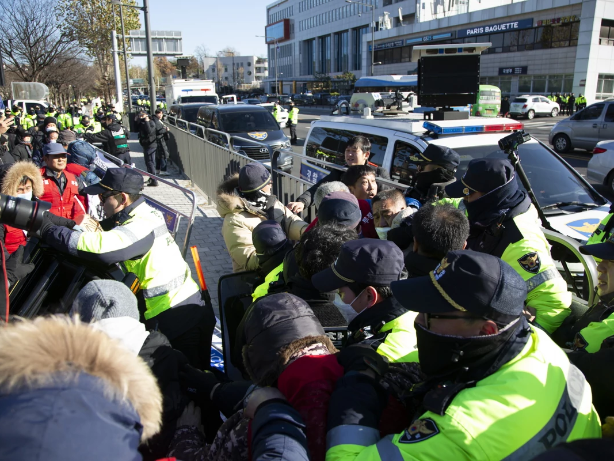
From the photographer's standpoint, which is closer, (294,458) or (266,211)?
(294,458)

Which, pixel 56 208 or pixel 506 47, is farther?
pixel 506 47

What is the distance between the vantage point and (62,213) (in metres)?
5.18

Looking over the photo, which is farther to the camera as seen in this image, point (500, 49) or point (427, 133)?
point (500, 49)

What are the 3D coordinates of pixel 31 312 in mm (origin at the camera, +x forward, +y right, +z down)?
(3035, -1830, 546)

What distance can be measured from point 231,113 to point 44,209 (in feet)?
42.4

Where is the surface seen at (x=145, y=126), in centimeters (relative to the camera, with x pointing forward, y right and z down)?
(1183, -418, -269)

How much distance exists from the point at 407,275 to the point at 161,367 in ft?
4.15

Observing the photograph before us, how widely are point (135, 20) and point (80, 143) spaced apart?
3500cm

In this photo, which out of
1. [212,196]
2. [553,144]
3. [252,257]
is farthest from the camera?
[553,144]

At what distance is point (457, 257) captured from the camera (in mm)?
1578

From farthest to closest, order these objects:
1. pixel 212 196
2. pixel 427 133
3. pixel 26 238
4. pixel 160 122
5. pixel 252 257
pixel 160 122, pixel 212 196, pixel 427 133, pixel 26 238, pixel 252 257

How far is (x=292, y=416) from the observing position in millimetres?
1463

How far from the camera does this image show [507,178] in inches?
121

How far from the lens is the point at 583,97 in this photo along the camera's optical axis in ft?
113

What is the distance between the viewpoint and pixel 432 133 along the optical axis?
5470mm

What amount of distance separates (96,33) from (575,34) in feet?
139

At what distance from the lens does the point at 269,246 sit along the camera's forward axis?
10.5ft

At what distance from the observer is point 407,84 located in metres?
31.3

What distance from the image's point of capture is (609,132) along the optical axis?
15595 millimetres

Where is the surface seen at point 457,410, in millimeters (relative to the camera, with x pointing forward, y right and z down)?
(1350, 443, 529)

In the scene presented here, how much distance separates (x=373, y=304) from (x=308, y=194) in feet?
10.6

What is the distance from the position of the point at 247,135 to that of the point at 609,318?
1271 centimetres
